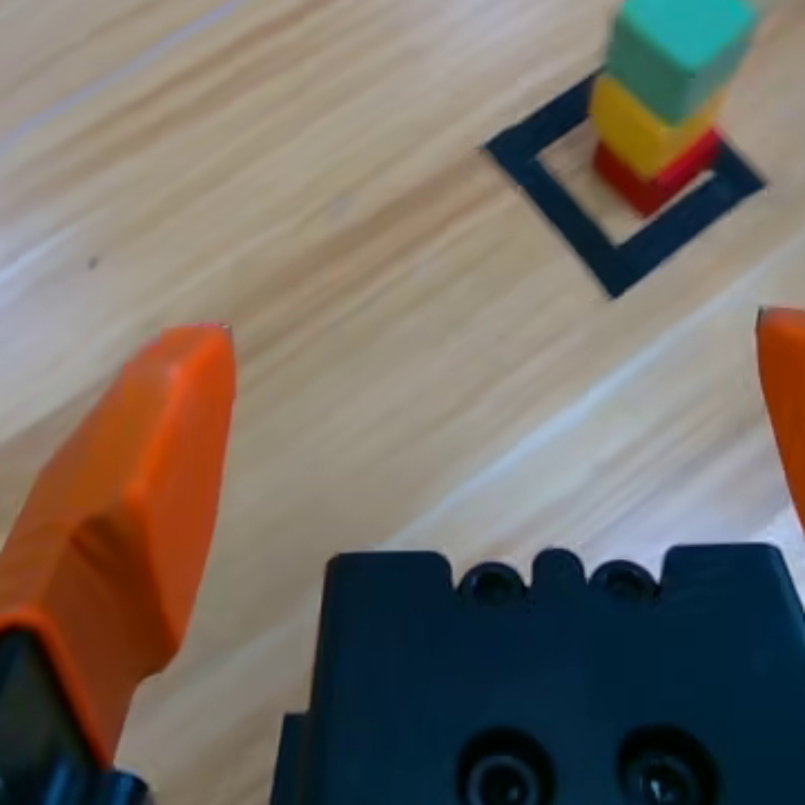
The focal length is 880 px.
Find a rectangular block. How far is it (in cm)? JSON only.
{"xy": [647, 192], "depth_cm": 40.4}
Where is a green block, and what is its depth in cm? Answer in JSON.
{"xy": [681, 34], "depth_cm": 32.4}
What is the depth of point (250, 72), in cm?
46.4
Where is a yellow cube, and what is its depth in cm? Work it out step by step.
Position in the image: (647, 146)
Edges: (592, 122), (700, 136)
Apparent span = sqrt((700 - 592)^2 + (136 - 122)^2) = 109 px
Real span ≈ 4.7 cm
Depth = focal length * real span / apparent span = 880 * 4.7 / 109 = 37.9 cm
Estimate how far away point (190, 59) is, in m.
0.469
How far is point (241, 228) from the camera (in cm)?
43.3
